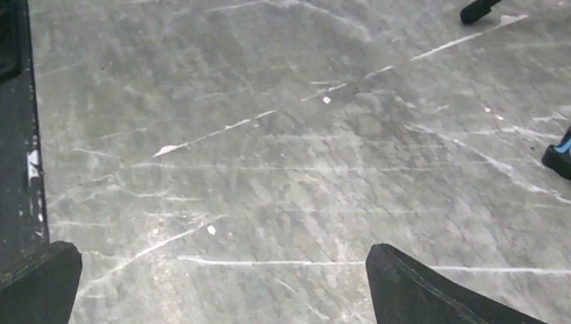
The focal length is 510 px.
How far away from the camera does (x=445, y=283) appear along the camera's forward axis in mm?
112

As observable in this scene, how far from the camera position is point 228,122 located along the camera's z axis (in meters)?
0.429

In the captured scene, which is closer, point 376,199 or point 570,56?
point 376,199

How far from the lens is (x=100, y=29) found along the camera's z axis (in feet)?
1.678

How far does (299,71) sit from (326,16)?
0.064 m

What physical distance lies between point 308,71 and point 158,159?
148mm

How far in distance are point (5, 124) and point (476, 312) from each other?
48.6 centimetres

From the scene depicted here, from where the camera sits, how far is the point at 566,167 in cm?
35.4

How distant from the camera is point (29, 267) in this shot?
113 millimetres

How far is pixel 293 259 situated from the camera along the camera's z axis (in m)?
0.361

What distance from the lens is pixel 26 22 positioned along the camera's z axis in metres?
0.537

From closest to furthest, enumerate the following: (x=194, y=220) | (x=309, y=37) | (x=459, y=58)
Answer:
(x=194, y=220), (x=459, y=58), (x=309, y=37)

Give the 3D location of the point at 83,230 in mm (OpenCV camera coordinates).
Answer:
(-166, 56, 398)

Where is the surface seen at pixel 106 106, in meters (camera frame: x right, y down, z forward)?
(-0.167, -0.051, 0.459)

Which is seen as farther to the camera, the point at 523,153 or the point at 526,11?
the point at 526,11

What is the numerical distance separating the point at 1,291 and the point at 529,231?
1.094ft

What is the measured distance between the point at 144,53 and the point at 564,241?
1.253 ft

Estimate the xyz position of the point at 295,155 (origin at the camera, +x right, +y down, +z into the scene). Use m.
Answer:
(0.007, -0.005, 0.403)

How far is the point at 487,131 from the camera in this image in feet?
1.276

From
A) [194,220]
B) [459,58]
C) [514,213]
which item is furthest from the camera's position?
[459,58]

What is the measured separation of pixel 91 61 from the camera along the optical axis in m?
0.492

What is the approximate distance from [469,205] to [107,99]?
1.061 feet

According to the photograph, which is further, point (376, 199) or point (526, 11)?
point (526, 11)
